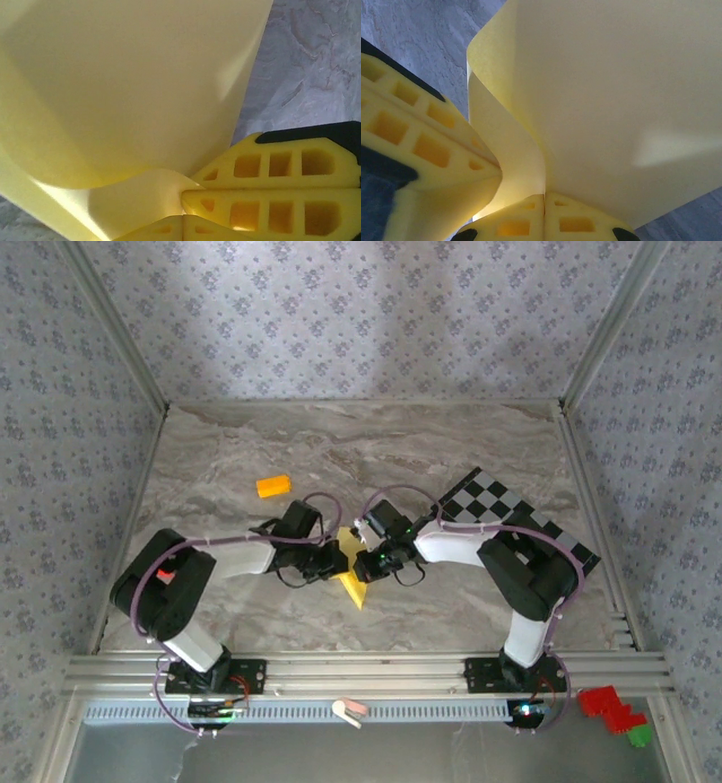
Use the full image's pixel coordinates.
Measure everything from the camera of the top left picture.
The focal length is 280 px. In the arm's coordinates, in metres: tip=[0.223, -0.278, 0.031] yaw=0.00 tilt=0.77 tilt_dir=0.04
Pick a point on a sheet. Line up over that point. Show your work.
Sheet: at (131, 67)
Spot straight below the gripper: (157, 213)
Error right in the picture ≈ -0.003 m
Error up in the picture ≈ 0.052 m
Picture right, in the arm's axes = (cos(yaw), sin(yaw)) = (cos(0.00), sin(0.00)) = (1.000, 0.000)
Picture up, in the arm's axes = (-sin(yaw), cos(yaw)) = (0.000, 1.000)
Move = error right * picture right + error up * picture up = -0.003 * (1.000, 0.000) + 0.052 * (0.000, 1.000) = (-0.003, 0.052) m
Goal = tip + move = (0.223, -0.278) + (-0.003, 0.052) = (0.220, -0.226) m
Distance to move = sqrt((-0.003)^2 + 0.052^2) = 0.052 m
Lined up already (within 0.02 m)? 0.052 >= 0.02, so no
